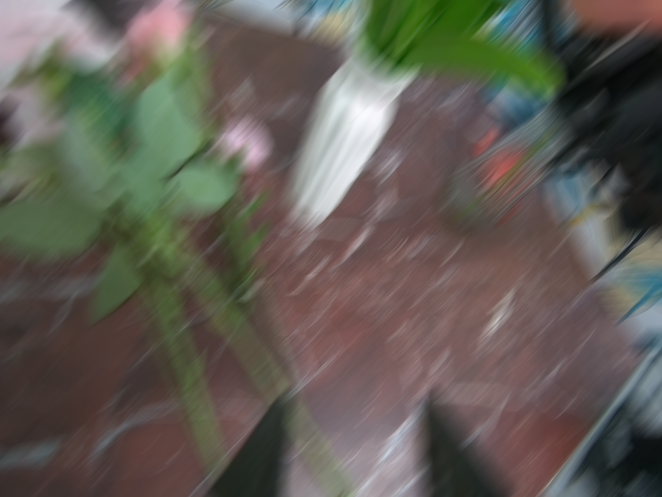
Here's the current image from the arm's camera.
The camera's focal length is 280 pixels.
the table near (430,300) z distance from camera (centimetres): 35.7
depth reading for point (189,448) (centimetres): 22.0
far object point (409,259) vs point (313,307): point (409,259)
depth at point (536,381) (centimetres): 37.1
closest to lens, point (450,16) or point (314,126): point (450,16)
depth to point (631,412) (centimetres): 40.3
